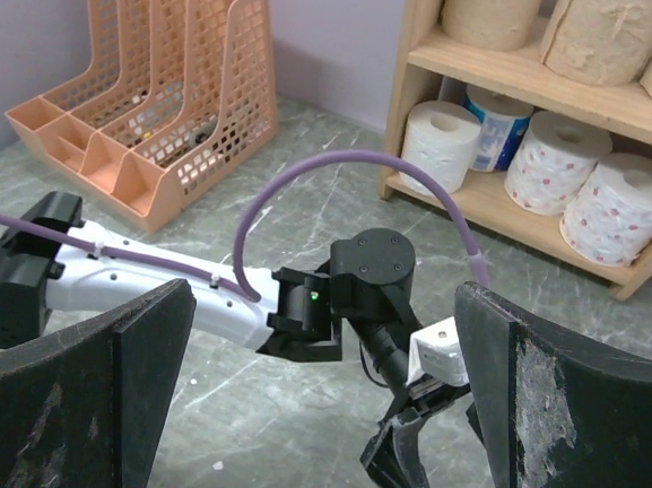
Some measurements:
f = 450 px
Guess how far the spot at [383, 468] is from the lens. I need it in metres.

Roughly 0.361 metres.

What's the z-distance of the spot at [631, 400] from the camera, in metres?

Roughly 0.062 metres.

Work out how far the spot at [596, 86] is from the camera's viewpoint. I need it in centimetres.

Roughly 49.6 centimetres.

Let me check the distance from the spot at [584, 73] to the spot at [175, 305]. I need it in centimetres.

Roughly 53.9 centimetres.

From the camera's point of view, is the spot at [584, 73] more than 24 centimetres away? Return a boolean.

True

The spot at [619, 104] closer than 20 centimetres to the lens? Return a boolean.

False

